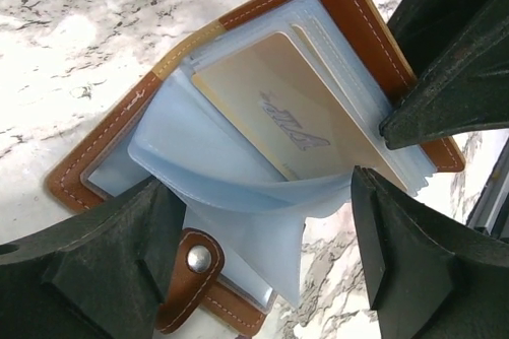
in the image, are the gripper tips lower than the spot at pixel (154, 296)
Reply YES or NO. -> NO.
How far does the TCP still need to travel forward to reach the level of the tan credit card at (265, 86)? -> 1.9 centimetres.
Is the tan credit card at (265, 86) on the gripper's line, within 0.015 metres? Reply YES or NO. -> NO.
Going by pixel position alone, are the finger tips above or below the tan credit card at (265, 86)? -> Below.
